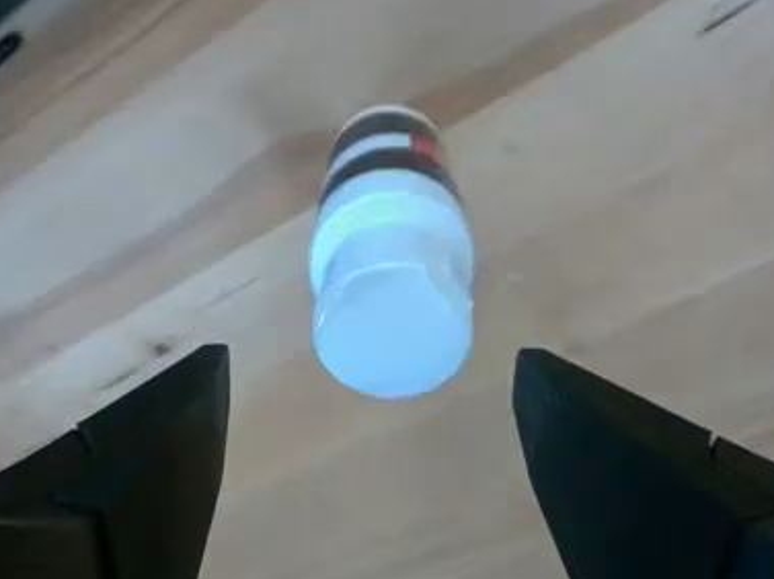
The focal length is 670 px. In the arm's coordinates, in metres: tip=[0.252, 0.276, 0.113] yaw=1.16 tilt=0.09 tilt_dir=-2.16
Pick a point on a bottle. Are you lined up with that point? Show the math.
Bottle: at (393, 280)
Spot straight below the gripper: (376, 376)
Gap right in the picture ≈ 0.002 m
Gap up in the picture ≈ 0.018 m
Picture right, in the arm's axes = (cos(yaw), sin(yaw)) = (cos(1.16), sin(1.16)) = (0.399, 0.917)
Picture up, in the arm's axes = (-sin(yaw), cos(yaw)) = (-0.917, 0.399)
Move = gap right * picture right + gap up * picture up = 0.002 * (0.399, 0.917) + 0.018 * (-0.917, 0.399) = (-0.016, 0.009) m
Goal = tip + move = (0.252, 0.276) + (-0.016, 0.009) = (0.236, 0.285) m
Distance to move = sqrt((-0.016)^2 + 0.009^2) = 0.018 m
Lined up (within 0.02 m)? 0.018 < 0.02, so yes
